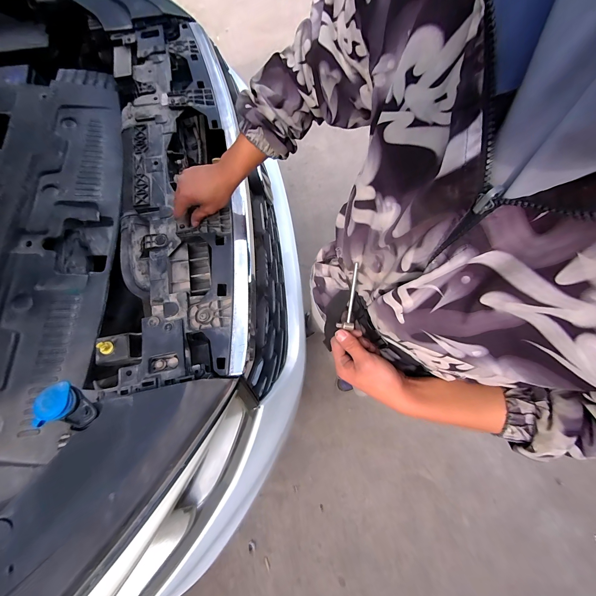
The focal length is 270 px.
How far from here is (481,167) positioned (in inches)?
6.75

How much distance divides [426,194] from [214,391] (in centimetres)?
37.5

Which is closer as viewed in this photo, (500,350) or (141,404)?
(500,350)

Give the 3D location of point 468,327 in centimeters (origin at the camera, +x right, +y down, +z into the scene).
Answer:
(14.1, 2.5, 22.4)

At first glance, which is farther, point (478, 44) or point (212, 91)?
point (212, 91)

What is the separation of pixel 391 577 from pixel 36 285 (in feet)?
4.748

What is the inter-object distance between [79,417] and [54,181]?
51.5cm

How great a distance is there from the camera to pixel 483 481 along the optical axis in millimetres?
1189

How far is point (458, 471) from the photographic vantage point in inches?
48.47

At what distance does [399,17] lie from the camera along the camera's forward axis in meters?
0.220

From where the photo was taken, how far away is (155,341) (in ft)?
1.451

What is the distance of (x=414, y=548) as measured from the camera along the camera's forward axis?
3.453 ft

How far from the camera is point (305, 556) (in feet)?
3.443

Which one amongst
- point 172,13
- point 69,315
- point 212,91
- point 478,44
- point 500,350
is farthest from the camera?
point 172,13

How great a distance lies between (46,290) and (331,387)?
3.558ft

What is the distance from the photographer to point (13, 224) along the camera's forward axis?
0.531 metres

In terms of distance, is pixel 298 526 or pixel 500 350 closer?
pixel 500 350

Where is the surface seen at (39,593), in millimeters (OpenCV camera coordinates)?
(-292, 333, 305)

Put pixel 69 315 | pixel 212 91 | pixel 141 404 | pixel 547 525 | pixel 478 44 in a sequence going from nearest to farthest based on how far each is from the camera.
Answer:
1. pixel 478 44
2. pixel 141 404
3. pixel 69 315
4. pixel 212 91
5. pixel 547 525

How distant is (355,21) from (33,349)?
2.154 ft

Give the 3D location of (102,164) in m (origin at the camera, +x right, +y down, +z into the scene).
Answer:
(-0.452, -0.309, 0.624)

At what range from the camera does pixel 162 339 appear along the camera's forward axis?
442 millimetres

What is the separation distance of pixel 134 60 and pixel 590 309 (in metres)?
1.025
